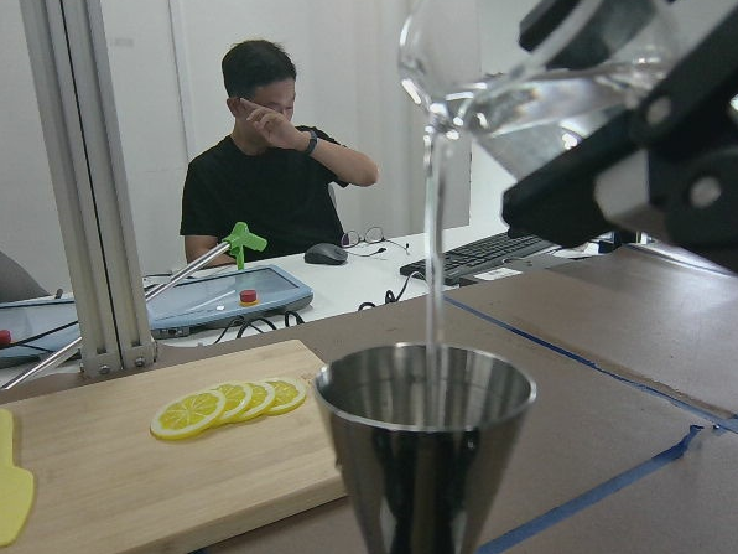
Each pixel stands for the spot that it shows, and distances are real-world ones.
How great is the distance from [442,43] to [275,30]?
2.592m

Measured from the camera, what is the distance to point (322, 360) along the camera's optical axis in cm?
59.6

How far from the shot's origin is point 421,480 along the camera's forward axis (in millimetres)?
111

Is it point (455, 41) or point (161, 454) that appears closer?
point (455, 41)

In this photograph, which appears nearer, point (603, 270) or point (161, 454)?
point (161, 454)

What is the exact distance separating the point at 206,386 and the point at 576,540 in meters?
0.324

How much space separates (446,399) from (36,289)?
4.429 ft

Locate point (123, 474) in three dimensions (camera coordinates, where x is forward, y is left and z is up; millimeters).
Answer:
(392, 167, -134)

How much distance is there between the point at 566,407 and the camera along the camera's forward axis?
49.2 centimetres

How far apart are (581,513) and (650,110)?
32.4 cm

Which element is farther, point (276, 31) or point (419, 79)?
point (276, 31)

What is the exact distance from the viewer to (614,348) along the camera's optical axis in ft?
1.973

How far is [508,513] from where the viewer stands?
1.206 feet

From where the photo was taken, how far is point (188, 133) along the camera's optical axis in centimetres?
240.7

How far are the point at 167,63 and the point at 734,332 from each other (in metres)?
2.256

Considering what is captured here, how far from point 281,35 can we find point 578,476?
2497 mm

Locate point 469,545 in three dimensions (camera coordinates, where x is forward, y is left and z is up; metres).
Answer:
(0.125, -0.022, -0.059)

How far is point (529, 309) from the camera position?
72.2 centimetres

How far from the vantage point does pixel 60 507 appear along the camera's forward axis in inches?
14.17

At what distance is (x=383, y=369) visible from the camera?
0.147 metres

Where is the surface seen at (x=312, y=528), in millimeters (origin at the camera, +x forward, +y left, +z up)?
(360, 35, -158)

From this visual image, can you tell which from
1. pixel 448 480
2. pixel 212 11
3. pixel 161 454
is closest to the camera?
pixel 448 480

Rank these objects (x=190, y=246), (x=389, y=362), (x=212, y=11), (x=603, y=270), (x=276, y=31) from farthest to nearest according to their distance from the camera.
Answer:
(x=276, y=31) > (x=212, y=11) > (x=190, y=246) > (x=603, y=270) > (x=389, y=362)
